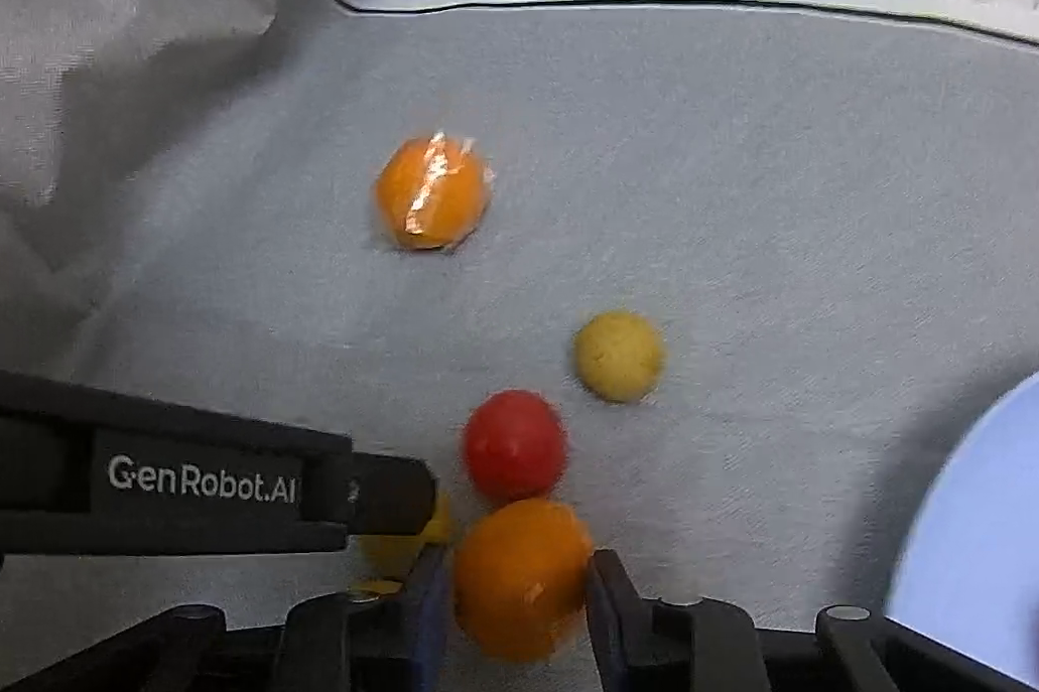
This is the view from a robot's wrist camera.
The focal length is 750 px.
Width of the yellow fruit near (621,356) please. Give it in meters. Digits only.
0.027
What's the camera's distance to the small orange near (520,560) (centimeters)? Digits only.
13.8
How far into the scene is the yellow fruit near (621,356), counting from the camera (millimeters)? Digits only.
216
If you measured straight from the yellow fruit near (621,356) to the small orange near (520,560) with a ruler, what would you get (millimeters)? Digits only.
93
